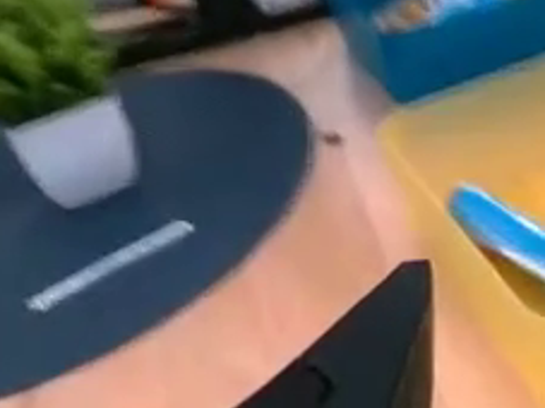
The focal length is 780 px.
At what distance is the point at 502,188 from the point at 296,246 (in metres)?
0.124

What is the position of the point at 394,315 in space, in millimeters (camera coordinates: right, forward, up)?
(14, 85, -12)

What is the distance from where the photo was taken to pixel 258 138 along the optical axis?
0.564 metres

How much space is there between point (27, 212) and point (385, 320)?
19.89 inches

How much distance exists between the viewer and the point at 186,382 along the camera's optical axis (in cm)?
38.9

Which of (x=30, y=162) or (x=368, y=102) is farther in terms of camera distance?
(x=368, y=102)

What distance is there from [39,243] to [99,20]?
36.8cm

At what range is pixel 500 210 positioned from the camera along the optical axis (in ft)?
1.240

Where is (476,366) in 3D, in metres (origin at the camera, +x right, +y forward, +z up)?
(0.092, 0.342, -0.073)

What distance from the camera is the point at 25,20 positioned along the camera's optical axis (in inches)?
19.01

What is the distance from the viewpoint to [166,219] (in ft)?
1.663

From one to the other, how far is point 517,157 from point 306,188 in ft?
0.447

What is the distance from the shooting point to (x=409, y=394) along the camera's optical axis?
73 mm

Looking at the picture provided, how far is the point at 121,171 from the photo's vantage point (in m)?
0.543

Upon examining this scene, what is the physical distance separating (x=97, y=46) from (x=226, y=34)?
0.240 m

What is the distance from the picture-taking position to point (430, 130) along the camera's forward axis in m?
0.412

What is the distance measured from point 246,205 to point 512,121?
0.174 metres

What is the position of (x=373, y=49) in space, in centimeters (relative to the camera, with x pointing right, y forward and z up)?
(7.2, 53.9, 10.9)

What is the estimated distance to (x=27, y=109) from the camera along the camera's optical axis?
0.500 meters

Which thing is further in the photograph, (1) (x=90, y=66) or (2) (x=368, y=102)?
(2) (x=368, y=102)
